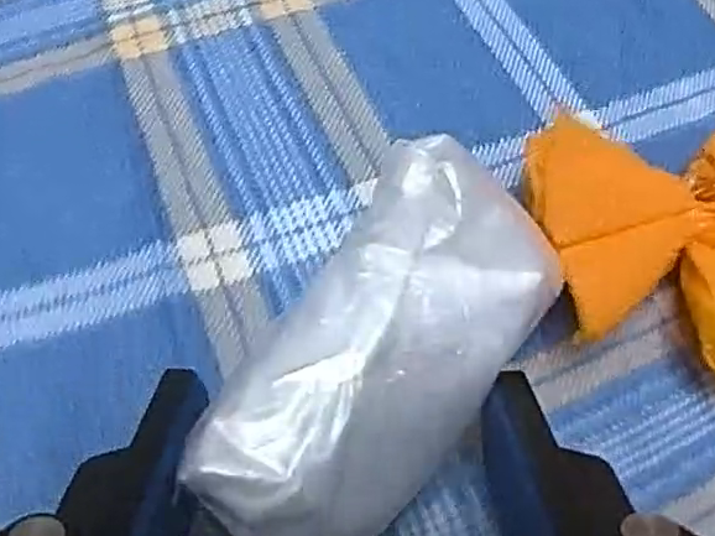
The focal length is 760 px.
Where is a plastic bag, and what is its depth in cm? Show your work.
Pixel: (359, 390)
Edges: (293, 308), (464, 431)
Size in pixels = √((464 − 293)² + (431 − 308)²) = 211 px
Physical size ≈ 3.0 cm
Distance from the camera = focal length × physical size / size in pixels = 760 × 3.0 / 211 = 10.8 cm
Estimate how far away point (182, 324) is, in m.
0.142
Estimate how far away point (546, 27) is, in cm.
18.8
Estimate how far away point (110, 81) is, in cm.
17.6
